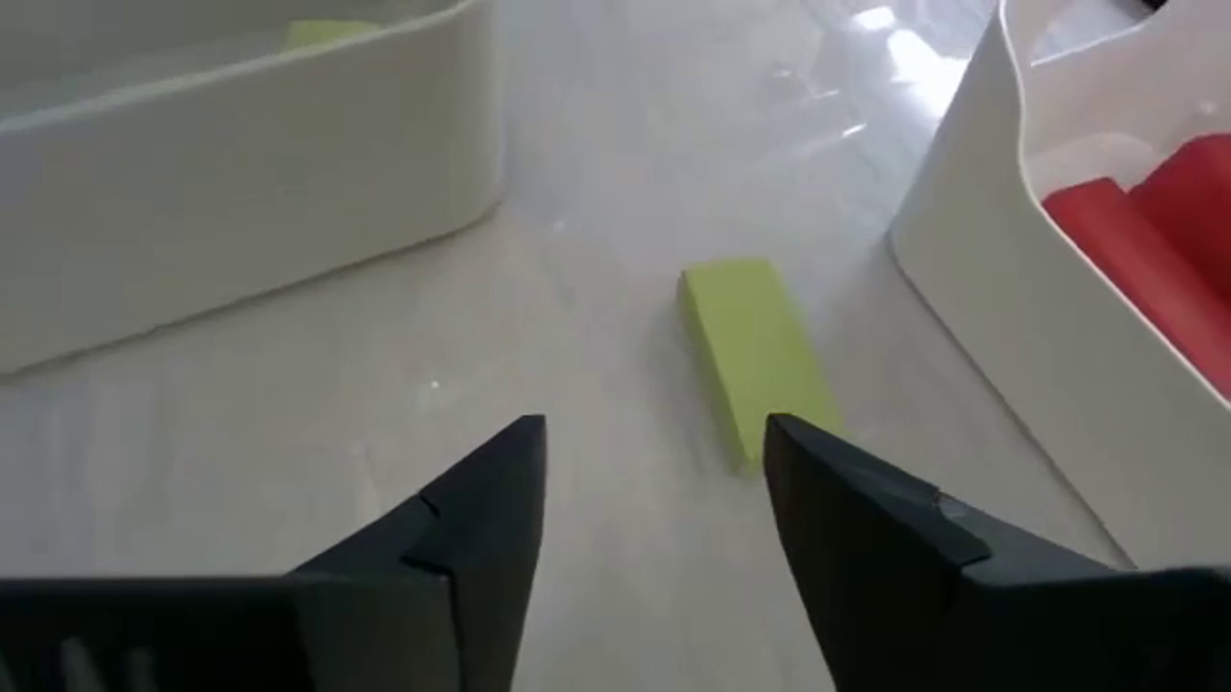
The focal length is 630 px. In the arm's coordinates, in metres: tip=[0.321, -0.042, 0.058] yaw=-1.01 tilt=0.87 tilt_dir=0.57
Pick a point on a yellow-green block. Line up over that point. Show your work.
Yellow-green block: at (754, 356)
Spot straight below the gripper: (650, 532)
Gap right in the image ≈ 0.031 m
Gap up in the image ≈ 0.047 m
Image right, in the arm's axes = (cos(yaw), sin(yaw)) = (cos(-1.01), sin(-1.01)) = (0.532, -0.847)
Image up, in the arm's axes = (-sin(yaw), cos(yaw)) = (0.847, 0.532)
Move = gap right × image right + gap up × image up = 0.031 × (0.532, -0.847) + 0.047 × (0.847, 0.532) = (0.056, -0.001) m
Target = tip + move = (0.321, -0.042) + (0.056, -0.001) = (0.377, -0.043) m
Length of the move = √(0.056² + (-0.001)²) = 0.056 m
Lined up before the move (within 0.02 m)? 0.056 ≥ 0.02, so no
